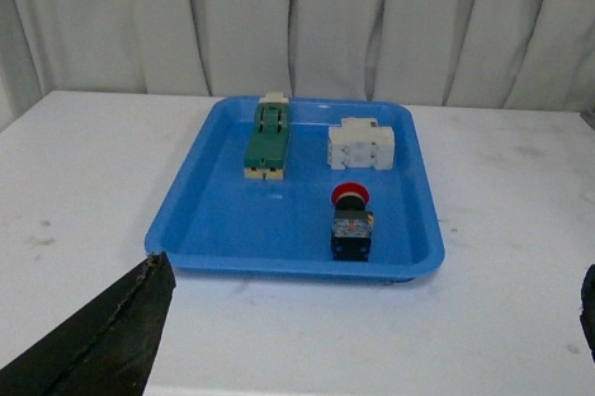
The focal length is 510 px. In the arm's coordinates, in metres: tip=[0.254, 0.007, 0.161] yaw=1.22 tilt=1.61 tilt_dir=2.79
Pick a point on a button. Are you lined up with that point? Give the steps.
Button: pixel (349, 220)
Going straight down, the gripper lands: below the picture
Error right in the picture ≈ 0.023 m
Error up in the picture ≈ 0.310 m
Picture right, in the arm's axes = (cos(yaw), sin(yaw)) = (cos(1.22), sin(1.22)) = (0.344, 0.939)
Picture up, in the arm's axes = (-sin(yaw), cos(yaw)) = (-0.939, 0.344)
Move = error right × picture right + error up × picture up = 0.023 × (0.344, 0.939) + 0.310 × (-0.939, 0.344) = (-0.283, 0.128) m
New position = tip + move = (0.254, 0.007) + (-0.283, 0.128) = (-0.029, 0.135) m
Length of the move = √((-0.283)² + 0.128²) = 0.311 m
Lined up (within 0.02 m)? 0.311 ≥ 0.02, so no
